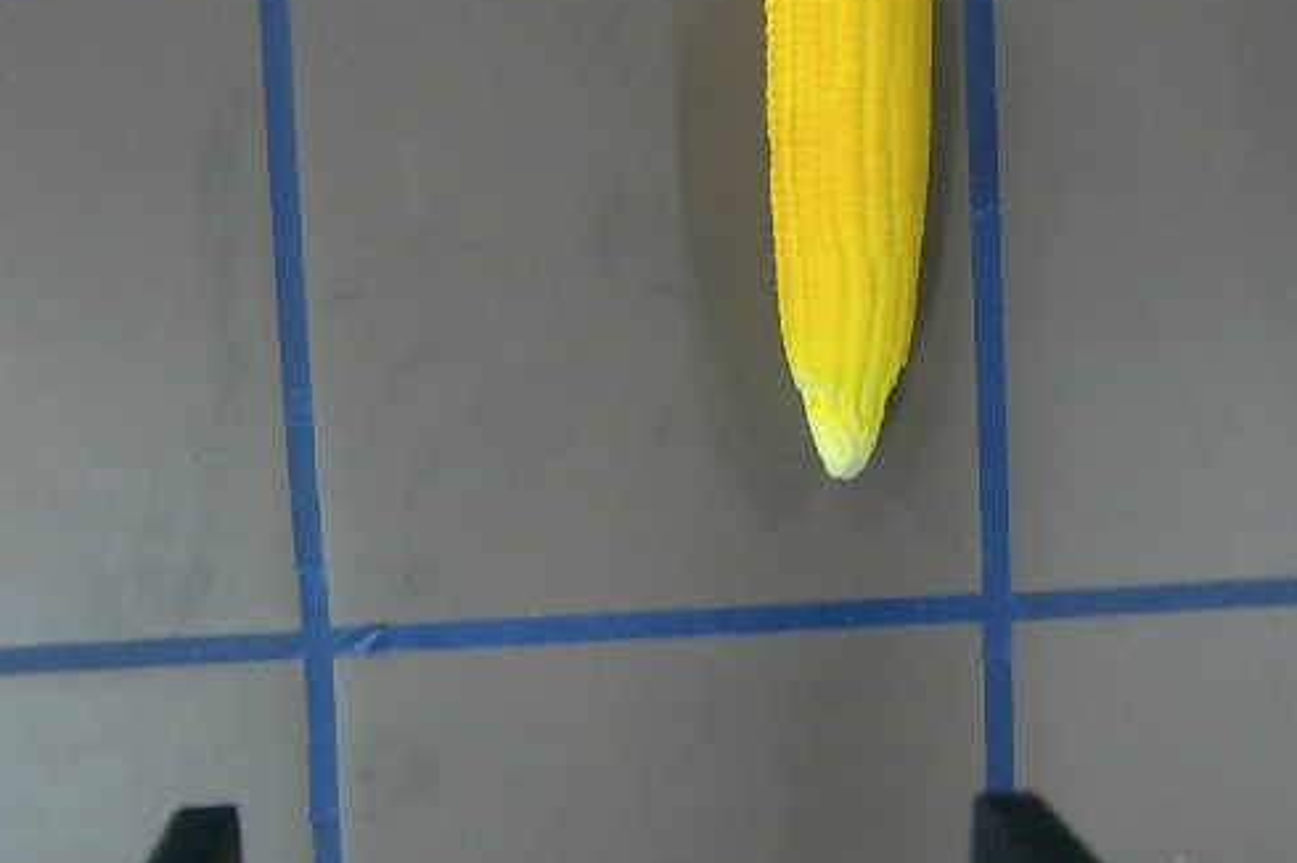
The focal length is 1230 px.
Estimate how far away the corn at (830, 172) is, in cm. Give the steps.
Actual span ≈ 4.6 cm
Opposite edges: (771, 172), (925, 172)
Apparent span = 925 - 771 = 154 px
Depth = focal length × actual span / apparent span = 1230 × 4.6 / 154 = 36.7 cm
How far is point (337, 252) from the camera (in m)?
0.421
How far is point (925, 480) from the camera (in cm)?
42.5
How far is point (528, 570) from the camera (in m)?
0.429
